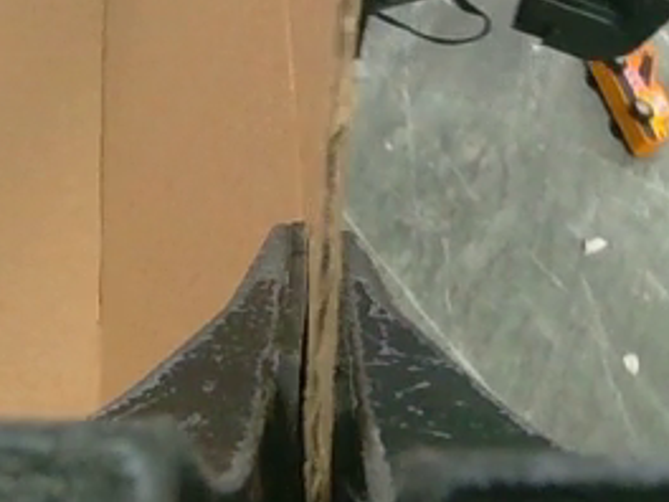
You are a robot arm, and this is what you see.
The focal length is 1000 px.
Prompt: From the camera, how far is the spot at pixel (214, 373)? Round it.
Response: About 9 cm.

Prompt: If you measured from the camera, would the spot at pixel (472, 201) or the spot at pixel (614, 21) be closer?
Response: The spot at pixel (614, 21).

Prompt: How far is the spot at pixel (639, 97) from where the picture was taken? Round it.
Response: About 61 cm.

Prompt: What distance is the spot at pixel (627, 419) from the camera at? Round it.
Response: About 53 cm.

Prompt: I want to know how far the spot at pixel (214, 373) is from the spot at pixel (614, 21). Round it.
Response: About 43 cm.

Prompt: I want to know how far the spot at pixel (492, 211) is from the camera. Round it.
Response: About 58 cm.

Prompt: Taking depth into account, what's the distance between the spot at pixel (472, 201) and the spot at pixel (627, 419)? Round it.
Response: About 14 cm.

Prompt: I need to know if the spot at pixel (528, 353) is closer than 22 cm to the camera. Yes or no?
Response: No.

